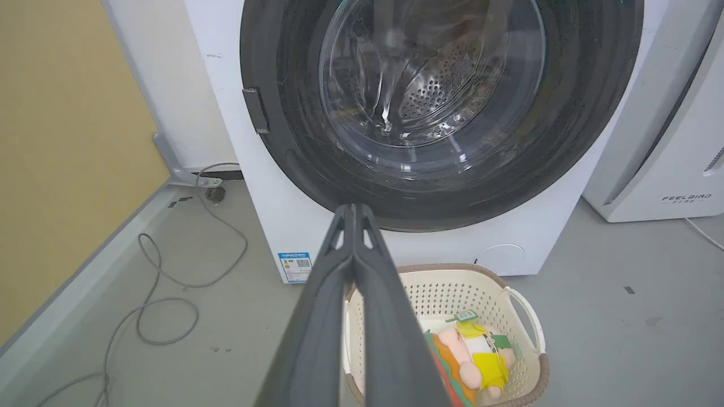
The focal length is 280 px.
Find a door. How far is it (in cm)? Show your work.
Pixel: (283, 142)
Edges: (251, 116), (611, 116)
Size in pixels = 611 - 251 = 360 px
Actual size ~ 48.1 cm
Depth = focal length * actual size / size in pixels = 280 * 48.1 / 360 = 37.4 cm
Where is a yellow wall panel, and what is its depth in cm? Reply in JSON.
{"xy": [62, 159], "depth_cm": 66.8}
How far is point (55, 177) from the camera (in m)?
0.65
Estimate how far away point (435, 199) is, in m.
0.46
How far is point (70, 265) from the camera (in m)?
0.69
